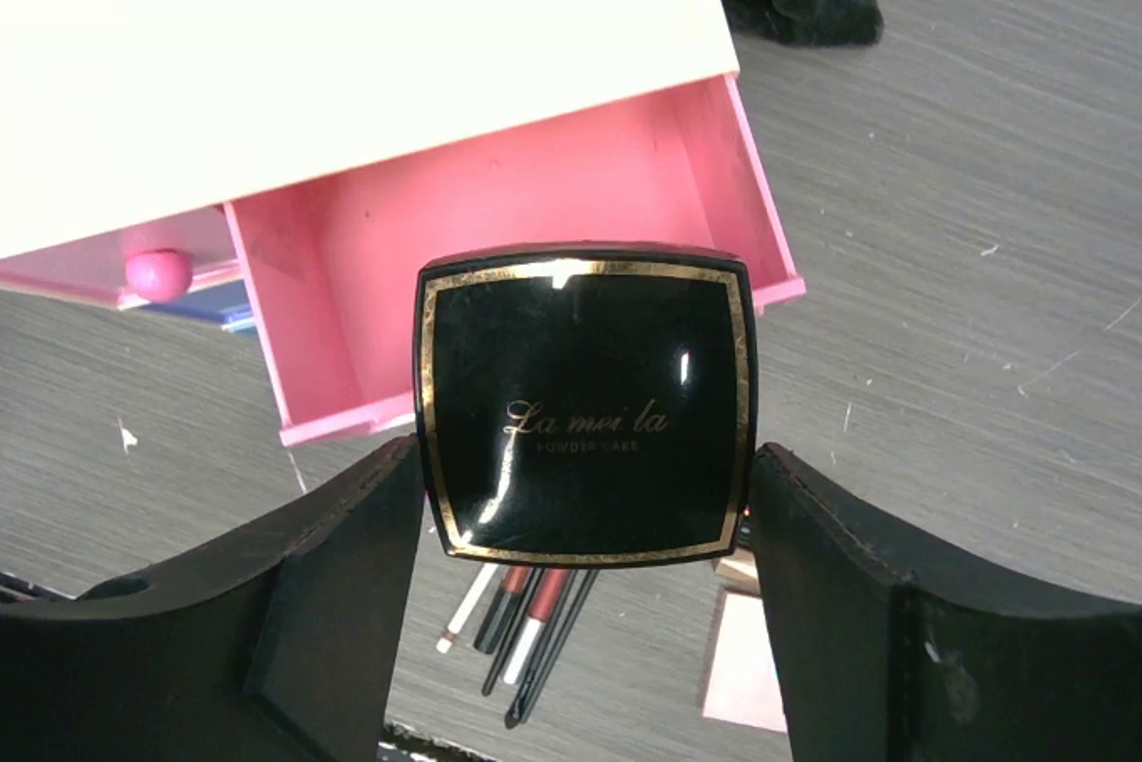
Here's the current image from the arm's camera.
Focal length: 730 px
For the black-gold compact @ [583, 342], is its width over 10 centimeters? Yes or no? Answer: No
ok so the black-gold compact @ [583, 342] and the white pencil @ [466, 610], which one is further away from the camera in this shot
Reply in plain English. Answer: Farther: the white pencil
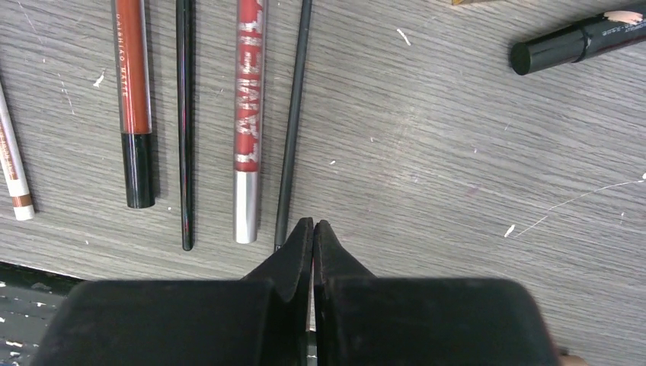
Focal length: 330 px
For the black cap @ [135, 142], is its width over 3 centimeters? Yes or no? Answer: No
